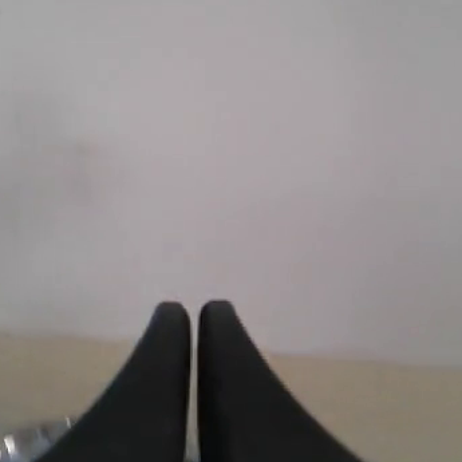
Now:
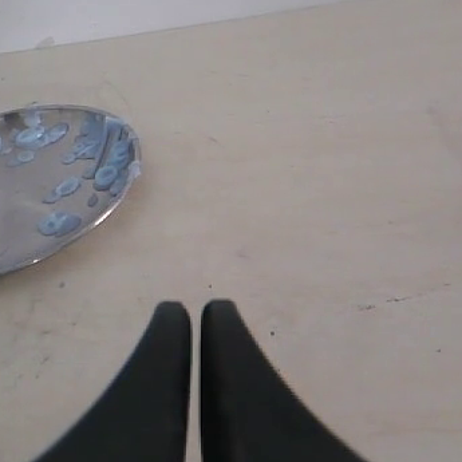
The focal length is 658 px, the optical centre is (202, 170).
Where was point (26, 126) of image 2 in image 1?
hidden
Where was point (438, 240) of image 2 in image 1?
out of view
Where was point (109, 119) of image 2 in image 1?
hidden
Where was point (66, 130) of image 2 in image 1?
hidden
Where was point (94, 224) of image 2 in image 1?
out of view
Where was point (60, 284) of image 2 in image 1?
out of view
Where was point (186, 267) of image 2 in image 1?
out of view
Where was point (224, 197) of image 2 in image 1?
out of view
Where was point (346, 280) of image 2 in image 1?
out of view
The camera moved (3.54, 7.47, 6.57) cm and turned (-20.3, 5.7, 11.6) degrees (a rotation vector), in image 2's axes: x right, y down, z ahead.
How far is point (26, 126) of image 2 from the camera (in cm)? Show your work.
In image 1: hidden, so can't triangulate
Depth by eye ≈ 56.9 cm
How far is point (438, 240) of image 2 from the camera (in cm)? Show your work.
In image 1: out of view, so can't triangulate
Depth by eye ≈ 37.7 cm
